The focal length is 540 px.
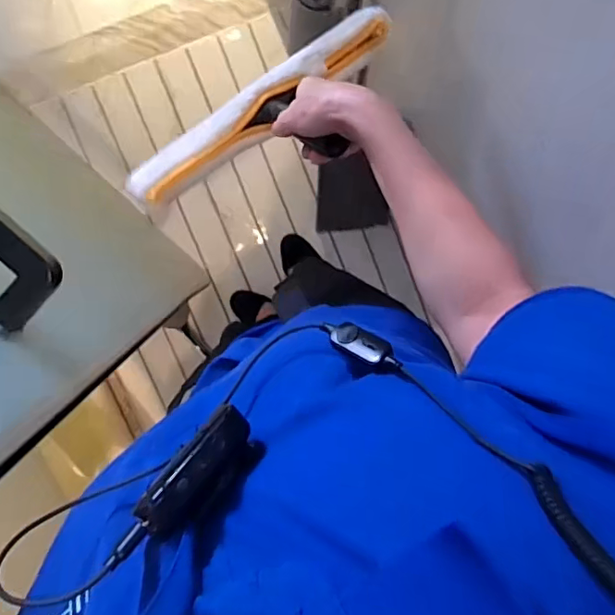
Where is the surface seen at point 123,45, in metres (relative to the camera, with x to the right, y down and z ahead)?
(-0.405, -0.577, 1.166)

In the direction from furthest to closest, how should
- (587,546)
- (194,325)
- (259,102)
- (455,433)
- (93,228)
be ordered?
(194,325) → (93,228) → (259,102) → (455,433) → (587,546)

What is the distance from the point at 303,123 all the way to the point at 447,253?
0.594 ft

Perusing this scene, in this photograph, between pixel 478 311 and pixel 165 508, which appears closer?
pixel 165 508

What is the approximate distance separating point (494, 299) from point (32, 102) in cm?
114.7

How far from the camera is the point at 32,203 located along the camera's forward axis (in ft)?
3.44

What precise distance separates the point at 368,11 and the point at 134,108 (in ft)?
2.63

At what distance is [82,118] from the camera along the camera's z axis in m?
1.21

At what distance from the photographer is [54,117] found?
1.19m

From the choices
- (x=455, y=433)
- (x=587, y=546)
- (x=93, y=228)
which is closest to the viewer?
(x=587, y=546)

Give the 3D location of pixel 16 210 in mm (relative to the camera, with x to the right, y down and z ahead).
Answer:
(-558, -187, 1028)

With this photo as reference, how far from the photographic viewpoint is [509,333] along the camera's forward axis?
0.32m

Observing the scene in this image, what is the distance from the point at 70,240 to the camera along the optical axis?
1.10 meters

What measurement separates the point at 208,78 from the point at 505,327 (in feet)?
3.61

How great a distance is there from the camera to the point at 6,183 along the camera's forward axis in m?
1.01

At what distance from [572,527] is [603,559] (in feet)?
0.04

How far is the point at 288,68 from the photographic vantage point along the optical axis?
59.1 cm

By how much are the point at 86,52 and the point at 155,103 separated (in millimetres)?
173

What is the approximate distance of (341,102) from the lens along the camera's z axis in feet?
1.50

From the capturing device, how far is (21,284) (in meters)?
0.43

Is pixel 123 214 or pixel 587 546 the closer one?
pixel 587 546

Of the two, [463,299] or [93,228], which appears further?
[93,228]

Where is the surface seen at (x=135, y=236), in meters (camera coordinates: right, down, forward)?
(-0.372, -0.156, 1.165)
